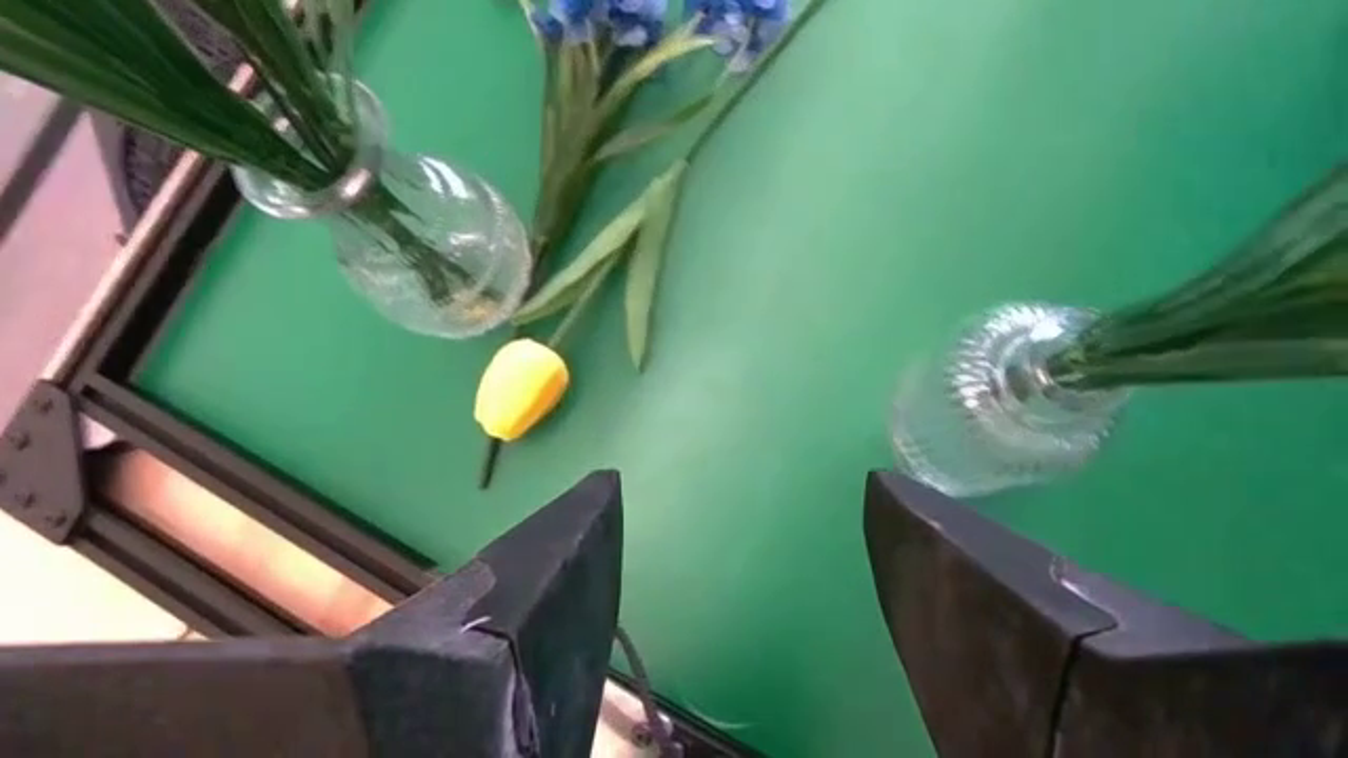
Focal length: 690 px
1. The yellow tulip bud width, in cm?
About 4.4 centimetres.
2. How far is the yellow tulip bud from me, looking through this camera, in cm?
About 29.8 centimetres.
